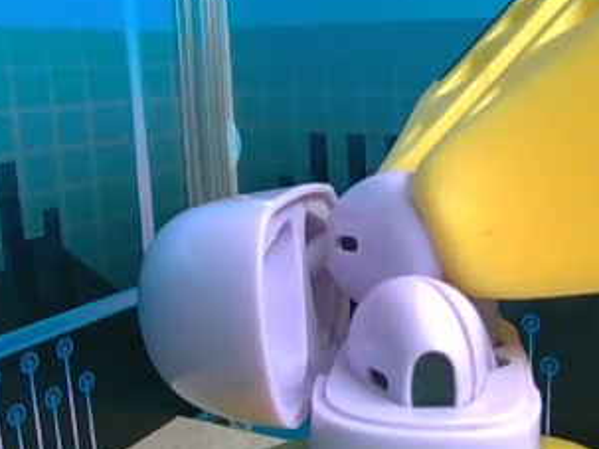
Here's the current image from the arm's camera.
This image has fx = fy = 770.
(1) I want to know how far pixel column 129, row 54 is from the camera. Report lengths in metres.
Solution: Around 0.752 metres
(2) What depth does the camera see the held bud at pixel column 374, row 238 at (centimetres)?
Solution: Around 8.1 centimetres
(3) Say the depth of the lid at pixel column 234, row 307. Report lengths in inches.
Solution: Around 3.1 inches
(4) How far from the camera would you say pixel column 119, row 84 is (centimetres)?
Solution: Around 74.7 centimetres
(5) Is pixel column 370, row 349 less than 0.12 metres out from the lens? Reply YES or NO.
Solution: YES
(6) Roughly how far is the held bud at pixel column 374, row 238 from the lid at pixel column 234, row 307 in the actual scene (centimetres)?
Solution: Around 1.6 centimetres
